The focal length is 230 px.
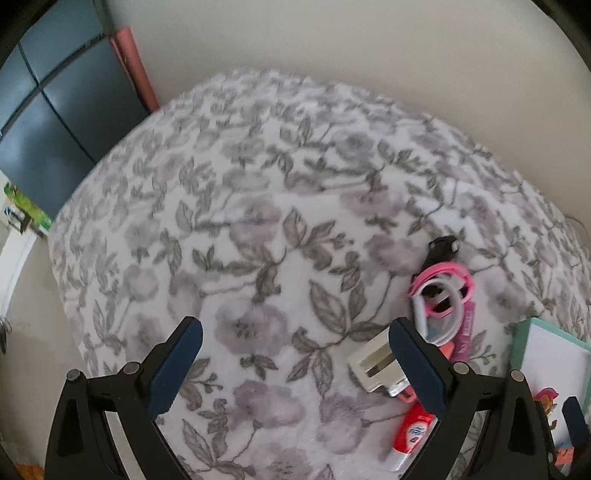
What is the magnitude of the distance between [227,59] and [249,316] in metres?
0.763

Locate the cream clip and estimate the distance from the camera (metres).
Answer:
(379, 363), 0.163 metres

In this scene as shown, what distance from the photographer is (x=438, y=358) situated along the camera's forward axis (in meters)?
0.069

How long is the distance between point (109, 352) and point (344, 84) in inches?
24.92

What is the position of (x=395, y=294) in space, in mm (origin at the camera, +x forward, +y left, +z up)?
(211, -99, -53)

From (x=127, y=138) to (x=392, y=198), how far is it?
1.976ft

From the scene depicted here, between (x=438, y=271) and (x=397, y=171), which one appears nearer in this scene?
(x=438, y=271)

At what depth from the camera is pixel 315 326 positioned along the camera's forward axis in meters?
0.204

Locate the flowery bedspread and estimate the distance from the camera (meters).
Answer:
(257, 228), 0.259 meters

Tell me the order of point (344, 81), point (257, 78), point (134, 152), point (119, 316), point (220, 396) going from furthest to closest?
point (257, 78) → point (344, 81) → point (134, 152) → point (119, 316) → point (220, 396)

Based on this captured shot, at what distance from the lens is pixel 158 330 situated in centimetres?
21.1

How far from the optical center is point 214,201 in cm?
28.4

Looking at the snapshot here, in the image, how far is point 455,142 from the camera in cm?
31.1

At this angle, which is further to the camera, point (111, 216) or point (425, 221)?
point (111, 216)

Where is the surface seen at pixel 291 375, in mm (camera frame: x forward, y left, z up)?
(184, 3, -120)

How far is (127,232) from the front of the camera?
0.282 m

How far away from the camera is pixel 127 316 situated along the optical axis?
0.722 ft

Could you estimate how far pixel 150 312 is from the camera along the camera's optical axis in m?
0.222

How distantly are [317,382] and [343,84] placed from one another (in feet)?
1.742
